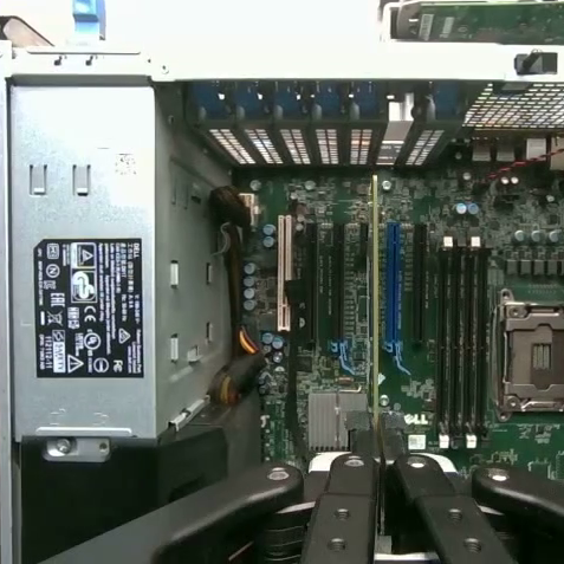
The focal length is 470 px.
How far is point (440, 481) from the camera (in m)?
0.100
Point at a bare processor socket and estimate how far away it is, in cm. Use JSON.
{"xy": [544, 357], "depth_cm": 35.8}
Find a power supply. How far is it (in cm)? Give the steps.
Pixel: (83, 309)
Endpoints: (119, 86), (119, 440)
Size in the image = 440 - 86 = 354 px
Physical size ≈ 16.3 cm
Distance from the camera = focal length × physical size / size in the image = 470 × 16.3 / 354 = 21.6 cm
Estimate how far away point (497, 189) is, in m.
0.357
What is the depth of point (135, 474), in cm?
21.3
